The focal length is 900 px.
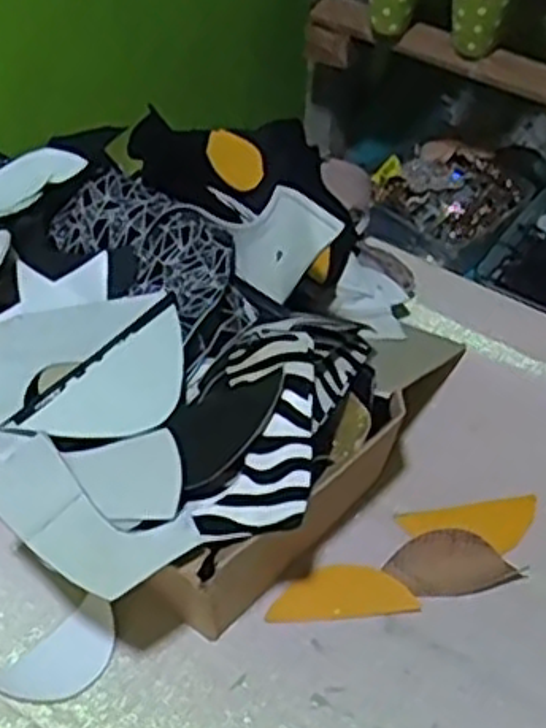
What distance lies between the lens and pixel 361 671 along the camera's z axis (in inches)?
23.10

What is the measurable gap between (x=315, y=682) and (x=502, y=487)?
8.28 inches

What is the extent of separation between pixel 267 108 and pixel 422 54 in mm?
224

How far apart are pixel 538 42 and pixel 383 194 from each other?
0.825ft

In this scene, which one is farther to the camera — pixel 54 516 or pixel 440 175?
pixel 440 175

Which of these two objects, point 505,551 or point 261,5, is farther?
point 261,5

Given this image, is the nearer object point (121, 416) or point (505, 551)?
point (121, 416)

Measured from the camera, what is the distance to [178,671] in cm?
58.5

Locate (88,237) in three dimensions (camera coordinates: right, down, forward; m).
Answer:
(-0.128, -0.088, 0.633)

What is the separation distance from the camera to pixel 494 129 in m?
1.193

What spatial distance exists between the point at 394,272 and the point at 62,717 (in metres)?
0.435

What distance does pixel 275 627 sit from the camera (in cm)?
60.7

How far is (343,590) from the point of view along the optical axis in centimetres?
62.4

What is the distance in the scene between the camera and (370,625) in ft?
2.000

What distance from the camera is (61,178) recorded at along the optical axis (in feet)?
2.103

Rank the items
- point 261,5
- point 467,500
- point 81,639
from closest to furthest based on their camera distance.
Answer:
point 81,639
point 467,500
point 261,5

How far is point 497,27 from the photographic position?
31.92 inches

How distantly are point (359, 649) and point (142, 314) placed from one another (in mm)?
269

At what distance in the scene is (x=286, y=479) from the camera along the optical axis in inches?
21.06

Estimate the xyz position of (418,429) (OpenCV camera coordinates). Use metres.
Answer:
(0.114, 0.051, 0.706)

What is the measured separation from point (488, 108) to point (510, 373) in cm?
55.6

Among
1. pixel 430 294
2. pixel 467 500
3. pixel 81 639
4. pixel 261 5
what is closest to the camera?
pixel 81 639

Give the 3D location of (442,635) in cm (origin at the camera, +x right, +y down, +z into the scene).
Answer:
(11.5, 18.5, 60.4)
